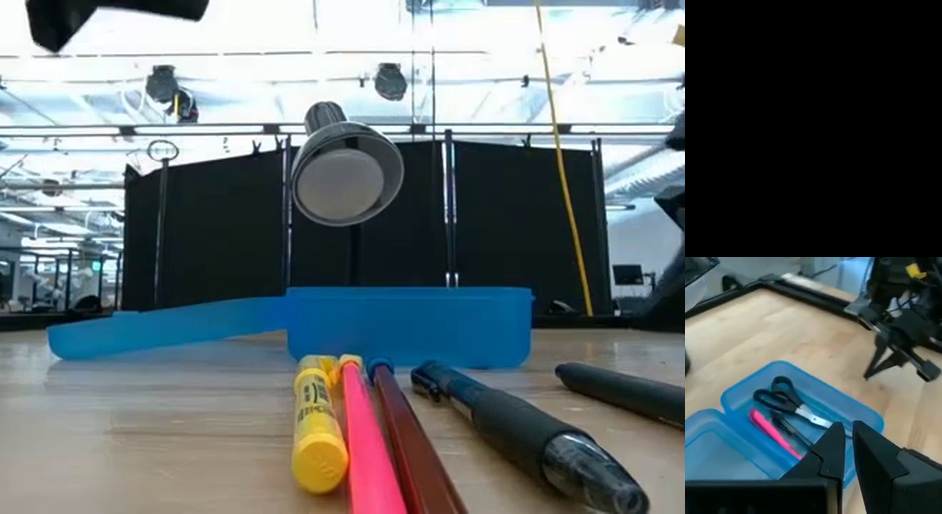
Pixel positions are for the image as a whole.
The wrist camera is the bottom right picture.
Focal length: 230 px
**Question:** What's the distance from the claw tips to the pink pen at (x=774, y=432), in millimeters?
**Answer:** 246 mm

